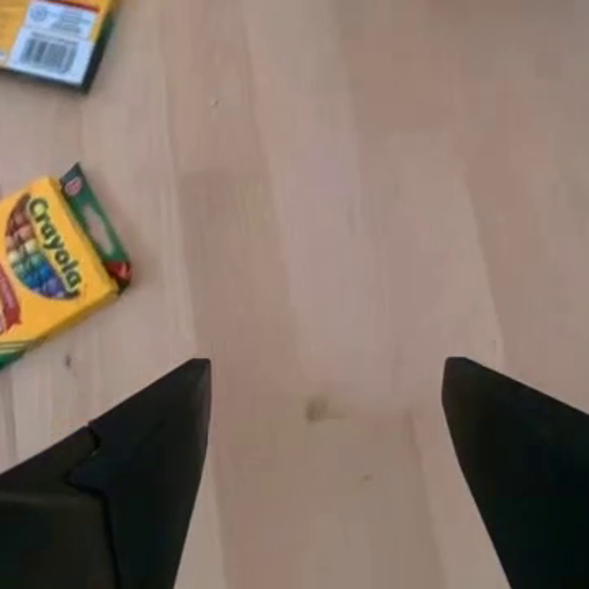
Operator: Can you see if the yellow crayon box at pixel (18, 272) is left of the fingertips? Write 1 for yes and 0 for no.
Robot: 1
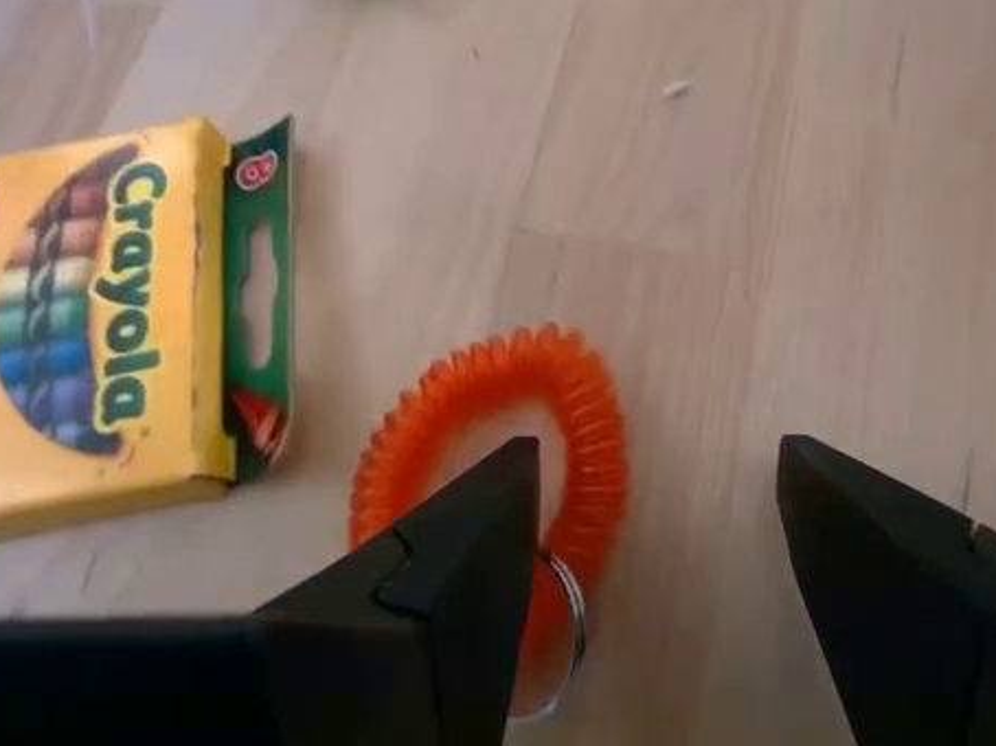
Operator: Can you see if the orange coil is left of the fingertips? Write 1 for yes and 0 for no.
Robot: 1
